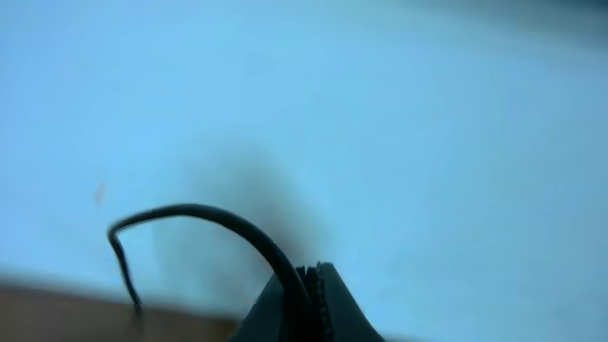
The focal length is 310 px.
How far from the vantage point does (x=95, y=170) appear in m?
0.25

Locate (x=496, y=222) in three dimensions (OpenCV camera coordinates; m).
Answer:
(0.156, 0.042, 0.251)

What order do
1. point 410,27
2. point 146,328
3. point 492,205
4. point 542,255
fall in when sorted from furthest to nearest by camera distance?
point 146,328, point 542,255, point 492,205, point 410,27

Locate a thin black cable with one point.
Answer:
(205, 213)

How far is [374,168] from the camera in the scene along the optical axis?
0.23 meters

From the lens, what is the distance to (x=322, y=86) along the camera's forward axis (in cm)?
20.6

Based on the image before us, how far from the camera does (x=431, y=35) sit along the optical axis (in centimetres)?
18.6

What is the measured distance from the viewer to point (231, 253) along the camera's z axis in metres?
0.29

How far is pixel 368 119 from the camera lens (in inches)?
8.50

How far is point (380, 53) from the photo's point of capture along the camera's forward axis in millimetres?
193

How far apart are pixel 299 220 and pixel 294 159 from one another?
0.200ft

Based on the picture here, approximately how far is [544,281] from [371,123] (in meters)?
0.23

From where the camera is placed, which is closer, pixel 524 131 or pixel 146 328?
pixel 524 131

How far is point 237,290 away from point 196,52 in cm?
24.0

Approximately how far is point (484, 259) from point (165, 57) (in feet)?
0.99

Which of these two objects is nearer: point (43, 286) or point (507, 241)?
point (507, 241)

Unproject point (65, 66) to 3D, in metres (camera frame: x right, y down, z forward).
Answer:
(-0.163, -0.071, 0.206)

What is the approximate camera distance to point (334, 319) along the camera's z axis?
2.51 inches
